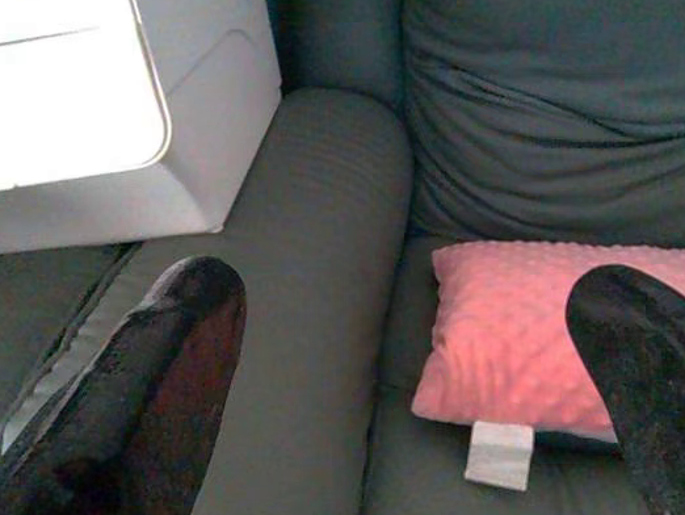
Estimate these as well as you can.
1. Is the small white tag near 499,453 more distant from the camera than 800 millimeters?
no
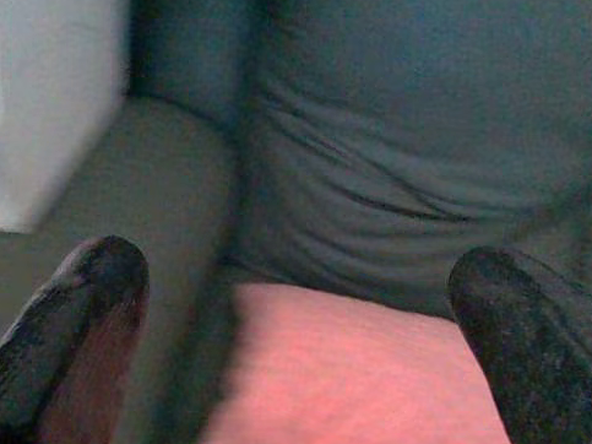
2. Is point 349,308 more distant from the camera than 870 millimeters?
no
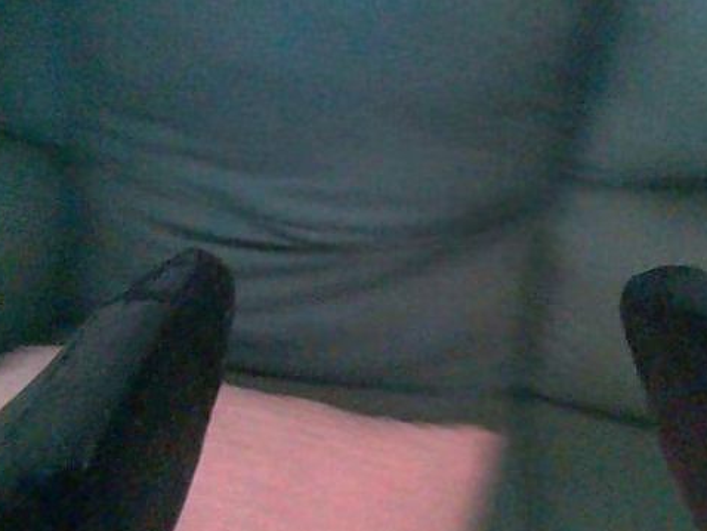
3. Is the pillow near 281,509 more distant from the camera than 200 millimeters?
yes
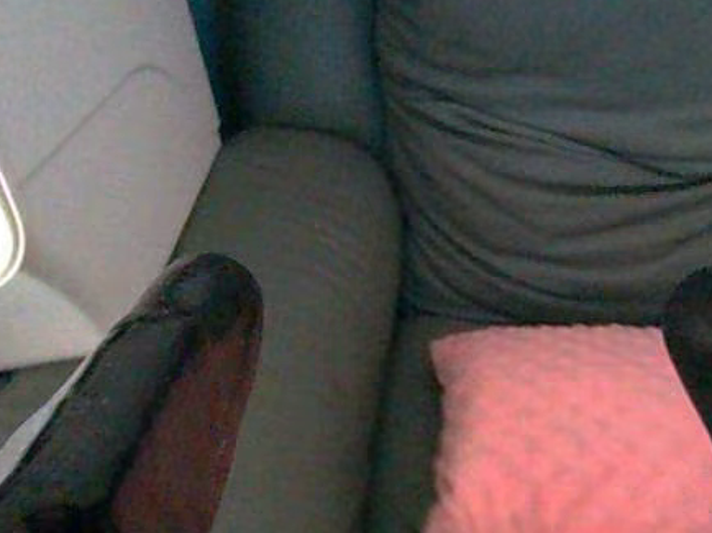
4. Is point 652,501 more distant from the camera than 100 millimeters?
yes
